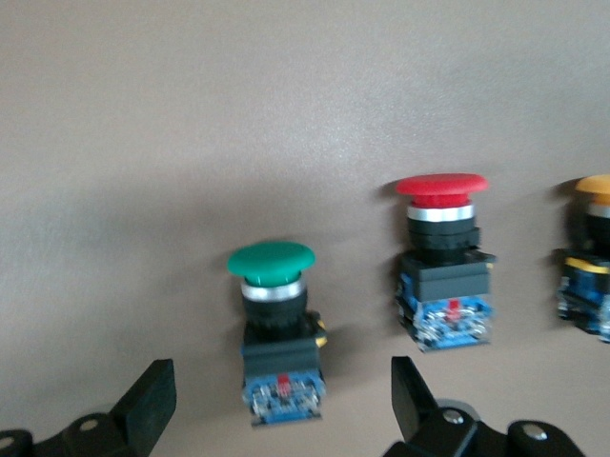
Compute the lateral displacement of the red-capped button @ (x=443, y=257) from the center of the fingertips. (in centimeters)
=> Right 7.0 cm
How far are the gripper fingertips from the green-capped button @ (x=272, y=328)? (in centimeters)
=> 1.8 cm
